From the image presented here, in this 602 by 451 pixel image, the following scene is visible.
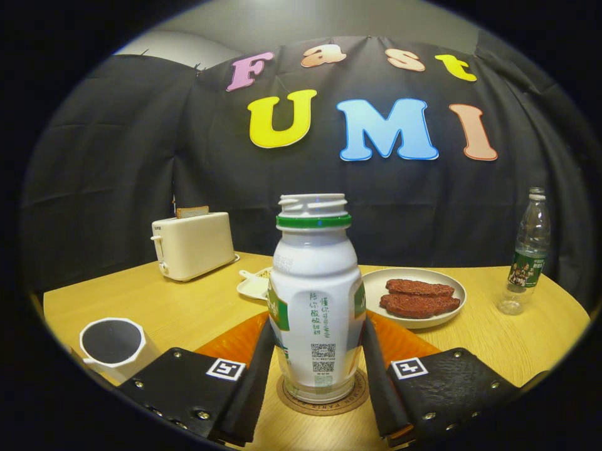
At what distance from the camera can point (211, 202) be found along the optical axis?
0.91 m

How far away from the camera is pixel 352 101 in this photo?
63.8cm

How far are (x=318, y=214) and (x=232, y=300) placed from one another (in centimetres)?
31.5

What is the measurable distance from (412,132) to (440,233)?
1.355 ft

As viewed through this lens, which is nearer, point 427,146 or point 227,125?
point 427,146

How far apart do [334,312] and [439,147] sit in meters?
0.73

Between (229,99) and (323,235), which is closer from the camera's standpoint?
(323,235)

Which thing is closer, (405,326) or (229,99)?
(405,326)

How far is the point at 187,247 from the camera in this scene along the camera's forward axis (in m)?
0.45

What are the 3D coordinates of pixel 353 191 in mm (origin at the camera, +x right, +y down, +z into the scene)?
(177, -131, 670)

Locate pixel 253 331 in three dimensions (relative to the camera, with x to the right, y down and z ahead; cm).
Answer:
(-3.1, 7.3, 10.8)

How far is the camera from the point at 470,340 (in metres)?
0.14

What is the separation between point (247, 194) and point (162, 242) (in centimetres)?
46.1

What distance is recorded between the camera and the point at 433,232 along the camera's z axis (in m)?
0.58

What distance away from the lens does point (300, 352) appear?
0.316 ft

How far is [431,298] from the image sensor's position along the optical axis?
0.25 m

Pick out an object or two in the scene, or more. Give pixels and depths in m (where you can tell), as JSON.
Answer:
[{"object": "orange mat", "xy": [234, 342], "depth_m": 0.092}, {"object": "white cup", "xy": [111, 345]}, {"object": "wooden desk", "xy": [177, 307], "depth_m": 0.289}, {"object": "round cork coaster", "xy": [325, 409]}]

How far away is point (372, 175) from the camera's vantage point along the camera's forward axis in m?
0.64
